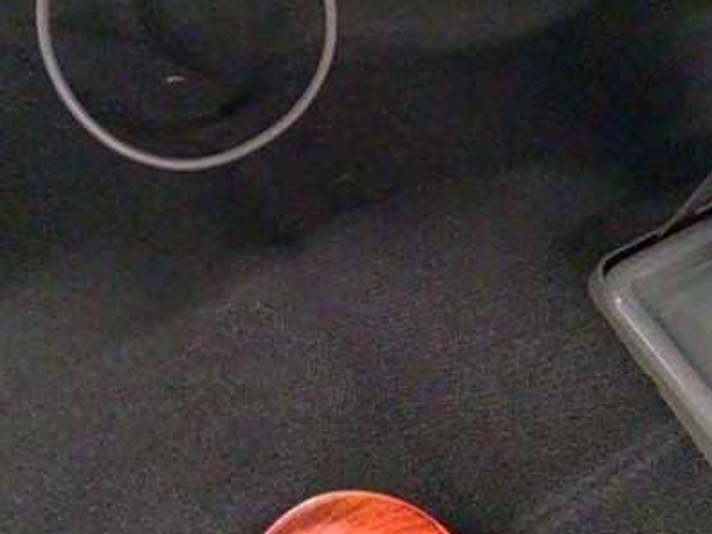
> If I drew a straight line from pixel <420, 163> to pixel <181, 29>, how long would it be?
A) 5.8 cm
B) 10.4 cm
B
> Is pixel <469, 220> nearer to the camera than pixel <292, 432>, or the other way round?
A) pixel <469, 220>
B) pixel <292, 432>
B
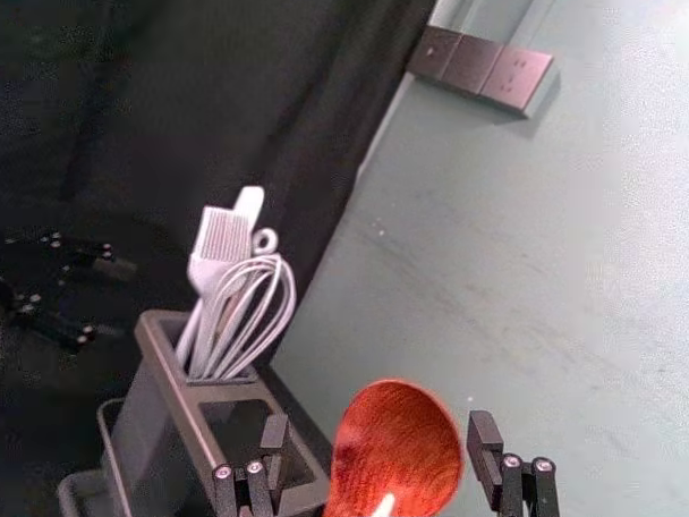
> If I drew a straight line from pixel <585, 44> to pixel <528, 323>, how long would it be?
A) 43.6 cm
B) 83.2 cm
A
> Is pixel <125, 430> nearer to the camera than pixel <528, 323>, or the other way round?
A) pixel <528, 323>
B) pixel <125, 430>
B
